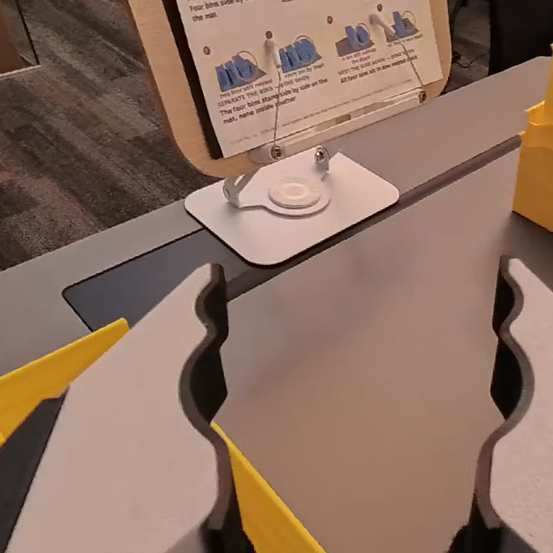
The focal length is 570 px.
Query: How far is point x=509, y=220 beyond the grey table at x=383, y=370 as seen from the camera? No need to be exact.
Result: around 159 mm
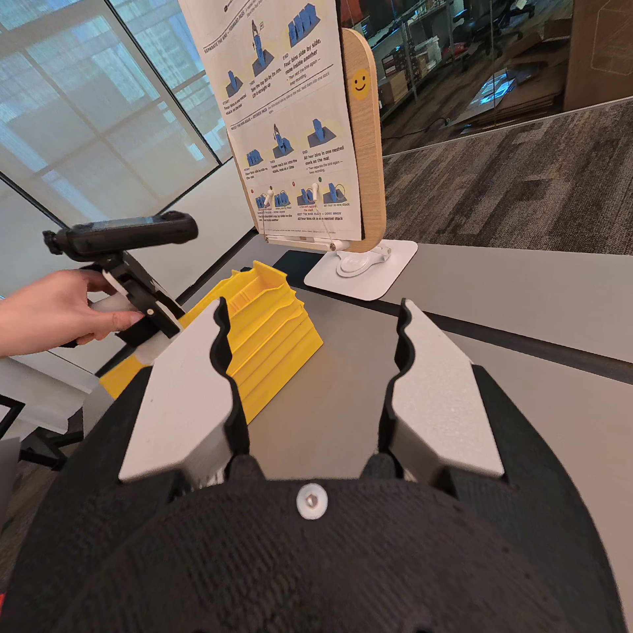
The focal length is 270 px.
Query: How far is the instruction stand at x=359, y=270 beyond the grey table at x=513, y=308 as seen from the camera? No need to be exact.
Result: around 194 mm
